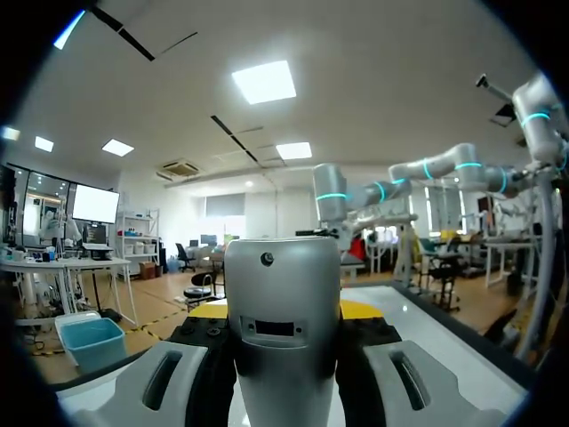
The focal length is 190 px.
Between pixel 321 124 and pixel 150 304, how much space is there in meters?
3.687

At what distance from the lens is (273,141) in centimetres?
311.1

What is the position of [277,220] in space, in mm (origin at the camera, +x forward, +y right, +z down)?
(5340, -316, 4)

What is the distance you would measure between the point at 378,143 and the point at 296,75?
2.123 metres

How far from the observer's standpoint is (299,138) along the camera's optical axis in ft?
9.887

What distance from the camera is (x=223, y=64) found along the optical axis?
4.306ft

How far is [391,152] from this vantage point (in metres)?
3.257

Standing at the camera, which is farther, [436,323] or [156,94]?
[156,94]

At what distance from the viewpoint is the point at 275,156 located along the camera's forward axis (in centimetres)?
368.6

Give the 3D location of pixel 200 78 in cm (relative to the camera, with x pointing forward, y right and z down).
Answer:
(143.6, -95.3, -152.2)

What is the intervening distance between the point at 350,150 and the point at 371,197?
3133 millimetres

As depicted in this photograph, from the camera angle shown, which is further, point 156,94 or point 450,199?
point 450,199

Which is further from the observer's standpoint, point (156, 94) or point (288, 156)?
point (288, 156)

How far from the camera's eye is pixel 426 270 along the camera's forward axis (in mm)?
2219

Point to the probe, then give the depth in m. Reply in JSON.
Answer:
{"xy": [284, 355], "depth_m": 0.063}

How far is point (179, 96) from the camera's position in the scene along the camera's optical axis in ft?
5.309

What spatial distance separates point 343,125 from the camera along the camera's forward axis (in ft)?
8.395

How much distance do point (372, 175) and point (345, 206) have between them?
14.532 ft
